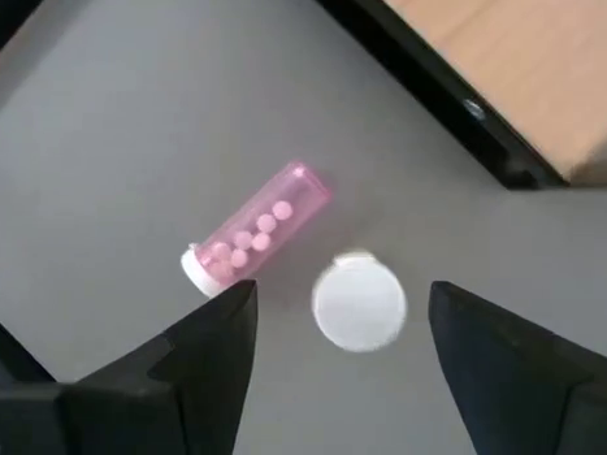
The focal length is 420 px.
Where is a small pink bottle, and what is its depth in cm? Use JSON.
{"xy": [222, 260], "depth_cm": 17.2}
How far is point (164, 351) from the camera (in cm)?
6.8
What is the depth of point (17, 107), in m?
0.19
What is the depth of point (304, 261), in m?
0.18
